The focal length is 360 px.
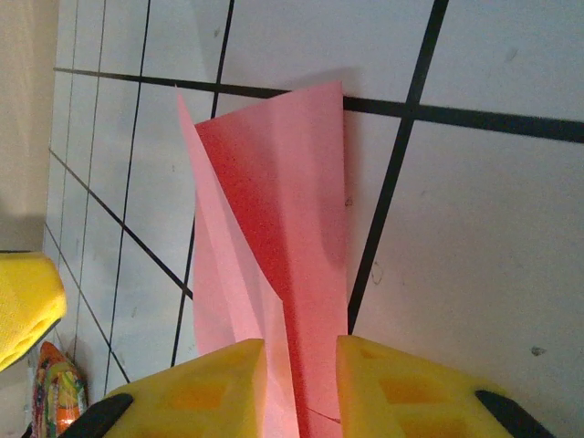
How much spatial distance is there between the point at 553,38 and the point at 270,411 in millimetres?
132

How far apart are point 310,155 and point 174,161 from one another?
0.104 meters

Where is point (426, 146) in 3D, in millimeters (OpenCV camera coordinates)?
(34, -19, 90)

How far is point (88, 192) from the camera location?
0.324 meters

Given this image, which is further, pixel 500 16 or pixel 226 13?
pixel 226 13

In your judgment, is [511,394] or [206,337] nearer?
[511,394]

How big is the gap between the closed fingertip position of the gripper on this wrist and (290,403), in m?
0.036

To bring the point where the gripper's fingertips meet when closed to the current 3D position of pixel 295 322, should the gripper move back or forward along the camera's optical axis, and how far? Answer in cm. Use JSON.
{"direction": "forward", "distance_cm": 2.8}

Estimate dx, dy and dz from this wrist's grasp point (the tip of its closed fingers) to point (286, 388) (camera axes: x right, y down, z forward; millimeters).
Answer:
(-4, 21, 27)

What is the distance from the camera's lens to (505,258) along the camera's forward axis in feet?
0.252

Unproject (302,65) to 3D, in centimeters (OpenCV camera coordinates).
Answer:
(0.4, -5.4, 12.2)

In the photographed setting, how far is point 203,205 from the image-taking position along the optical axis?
16.9cm

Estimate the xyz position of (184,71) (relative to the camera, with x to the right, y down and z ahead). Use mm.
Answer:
(-56, -79, 186)

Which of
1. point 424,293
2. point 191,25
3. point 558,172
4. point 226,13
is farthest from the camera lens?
point 191,25

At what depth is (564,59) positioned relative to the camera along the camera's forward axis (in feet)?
0.227

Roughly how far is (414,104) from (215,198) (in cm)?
9.4

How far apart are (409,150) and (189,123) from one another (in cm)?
11.8

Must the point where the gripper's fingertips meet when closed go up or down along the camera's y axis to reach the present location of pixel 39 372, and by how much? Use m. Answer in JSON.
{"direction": "down", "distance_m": 0.116}

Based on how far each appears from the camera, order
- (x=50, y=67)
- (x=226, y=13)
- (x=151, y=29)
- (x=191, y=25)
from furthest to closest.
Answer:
(x=50, y=67)
(x=151, y=29)
(x=191, y=25)
(x=226, y=13)

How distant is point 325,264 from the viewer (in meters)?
0.113

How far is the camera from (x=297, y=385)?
12.0cm

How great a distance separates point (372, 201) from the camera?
0.102m

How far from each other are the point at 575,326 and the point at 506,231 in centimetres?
2.1

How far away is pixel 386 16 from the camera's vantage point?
9.8 cm

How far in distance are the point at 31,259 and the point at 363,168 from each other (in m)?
0.138

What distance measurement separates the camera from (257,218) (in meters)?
0.138

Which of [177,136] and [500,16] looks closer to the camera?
[500,16]
